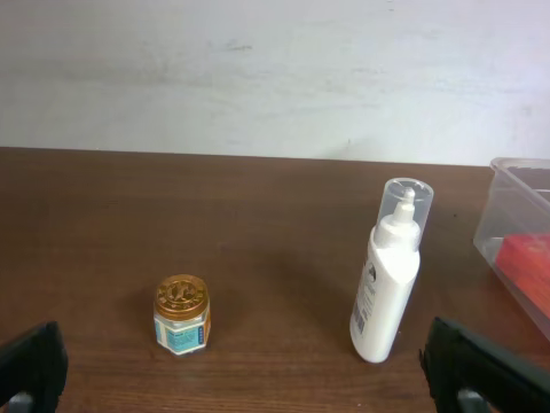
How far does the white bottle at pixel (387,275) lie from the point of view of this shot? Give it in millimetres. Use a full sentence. The white bottle at pixel (387,275) sits 244 millimetres from the camera.
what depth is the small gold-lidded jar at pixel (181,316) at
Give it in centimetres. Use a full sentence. From the viewpoint of this photo, the small gold-lidded jar at pixel (181,316) is 26.0 centimetres away.
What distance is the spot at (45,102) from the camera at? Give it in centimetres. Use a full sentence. The spot at (45,102) appears at a camera distance of 58.3 centimetres.
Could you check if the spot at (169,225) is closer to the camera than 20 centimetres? no
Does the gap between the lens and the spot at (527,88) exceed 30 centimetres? yes
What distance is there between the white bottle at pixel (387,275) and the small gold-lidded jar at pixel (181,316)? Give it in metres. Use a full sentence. In the real scene, the white bottle at pixel (387,275) and the small gold-lidded jar at pixel (181,316) are separated by 0.143 metres, point to point.
